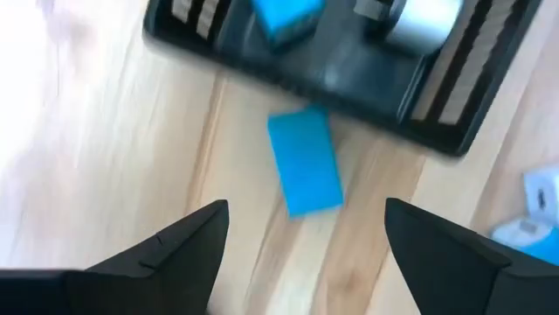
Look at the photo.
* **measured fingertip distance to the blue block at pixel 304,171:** 0.06 meters
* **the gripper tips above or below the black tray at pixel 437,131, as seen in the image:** below
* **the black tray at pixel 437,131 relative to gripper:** 0.07 meters right, 0.02 meters up and 0.04 meters forward
